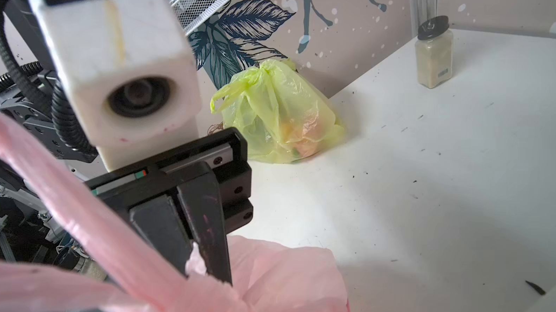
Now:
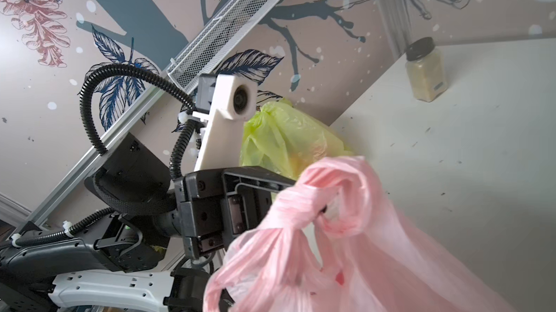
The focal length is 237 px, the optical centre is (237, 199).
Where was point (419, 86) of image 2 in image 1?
[423, 69]
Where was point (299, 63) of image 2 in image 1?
[311, 23]
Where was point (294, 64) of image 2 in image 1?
[306, 23]
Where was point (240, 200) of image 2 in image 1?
moved
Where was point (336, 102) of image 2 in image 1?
[342, 73]
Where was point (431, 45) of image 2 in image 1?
[444, 26]
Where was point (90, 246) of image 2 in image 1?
moved
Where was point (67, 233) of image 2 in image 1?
moved
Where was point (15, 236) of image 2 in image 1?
moved
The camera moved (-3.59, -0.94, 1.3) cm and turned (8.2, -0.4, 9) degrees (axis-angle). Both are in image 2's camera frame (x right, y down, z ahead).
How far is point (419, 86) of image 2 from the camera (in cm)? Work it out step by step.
Match in image 1: (423, 69)
Lens distortion: small, but non-square pixels can throw off triangulation
Depth ≈ 47.4 cm
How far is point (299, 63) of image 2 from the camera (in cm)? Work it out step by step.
Match in image 1: (311, 23)
Lens distortion: small, but non-square pixels can throw off triangulation
Depth ≈ 63.0 cm
